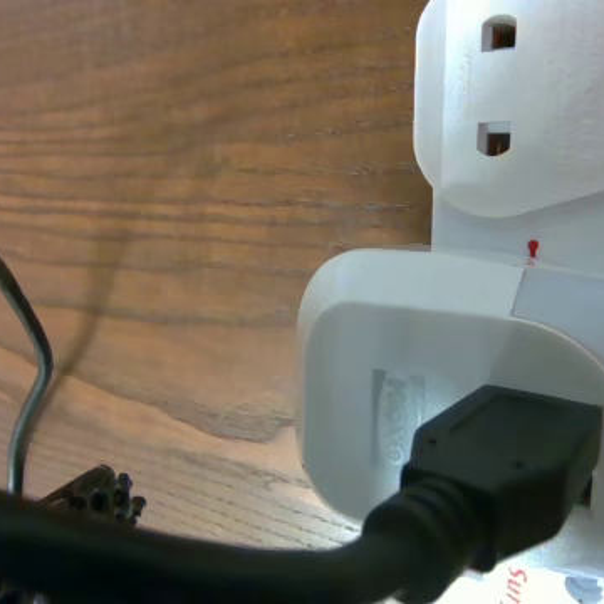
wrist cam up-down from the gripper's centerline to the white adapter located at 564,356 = Up 4 centimetres
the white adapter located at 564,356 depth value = 7 centimetres
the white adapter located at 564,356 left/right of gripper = Right
